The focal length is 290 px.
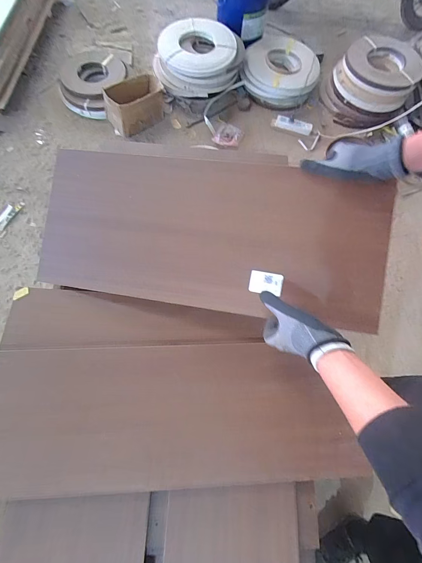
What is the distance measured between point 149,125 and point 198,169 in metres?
1.06

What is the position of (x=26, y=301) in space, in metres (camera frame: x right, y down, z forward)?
(-0.392, 0.043, 0.621)

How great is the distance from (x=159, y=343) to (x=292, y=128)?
1.46 m

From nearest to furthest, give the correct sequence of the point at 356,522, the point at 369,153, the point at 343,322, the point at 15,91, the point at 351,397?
the point at 351,397
the point at 369,153
the point at 343,322
the point at 356,522
the point at 15,91

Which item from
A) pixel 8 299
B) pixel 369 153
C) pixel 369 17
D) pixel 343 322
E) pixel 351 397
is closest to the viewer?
pixel 351 397

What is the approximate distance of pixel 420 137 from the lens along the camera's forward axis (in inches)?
17.19

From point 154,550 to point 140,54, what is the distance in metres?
2.14

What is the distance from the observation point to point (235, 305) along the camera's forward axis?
0.57 metres

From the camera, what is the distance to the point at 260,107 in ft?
5.37

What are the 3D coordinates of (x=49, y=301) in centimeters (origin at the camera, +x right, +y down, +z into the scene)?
(-34.4, 4.3, 62.4)

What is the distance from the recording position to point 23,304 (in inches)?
24.36

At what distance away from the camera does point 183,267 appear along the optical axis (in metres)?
0.59

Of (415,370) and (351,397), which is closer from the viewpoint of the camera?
(351,397)

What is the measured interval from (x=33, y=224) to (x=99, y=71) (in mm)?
878

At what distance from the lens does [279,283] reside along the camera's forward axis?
557 mm

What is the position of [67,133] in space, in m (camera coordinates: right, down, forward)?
(-0.703, -0.724, 1.433)

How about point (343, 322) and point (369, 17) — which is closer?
point (343, 322)

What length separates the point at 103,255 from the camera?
0.62m

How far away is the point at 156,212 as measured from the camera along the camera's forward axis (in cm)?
59.7

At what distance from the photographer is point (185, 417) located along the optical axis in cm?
55.6

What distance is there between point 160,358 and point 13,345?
0.960ft

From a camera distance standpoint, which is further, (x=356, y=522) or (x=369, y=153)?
(x=356, y=522)

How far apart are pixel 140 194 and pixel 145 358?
332 millimetres
